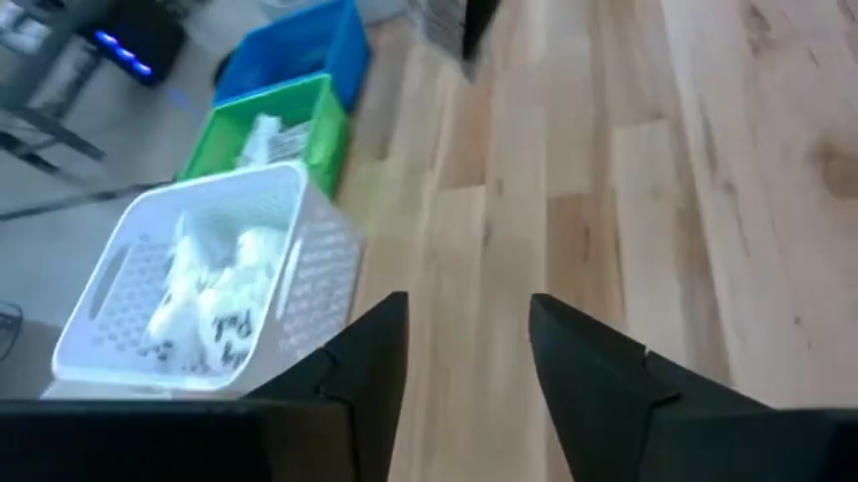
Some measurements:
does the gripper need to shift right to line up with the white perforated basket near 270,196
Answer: no
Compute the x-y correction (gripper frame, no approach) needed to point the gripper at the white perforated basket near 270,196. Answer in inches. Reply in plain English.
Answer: In the end effector's frame, pointing the fingers straight at the white perforated basket near 270,196 calls for a shift of 5.1in left and 0.8in down.
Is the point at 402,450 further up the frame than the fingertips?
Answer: No.
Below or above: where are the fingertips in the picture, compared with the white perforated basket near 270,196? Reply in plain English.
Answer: The fingertips appear below the white perforated basket near 270,196 in the picture.
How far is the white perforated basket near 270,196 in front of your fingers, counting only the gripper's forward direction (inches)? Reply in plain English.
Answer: In the gripper's forward direction, the gap from the tips to the white perforated basket near 270,196 measures 8.5in.
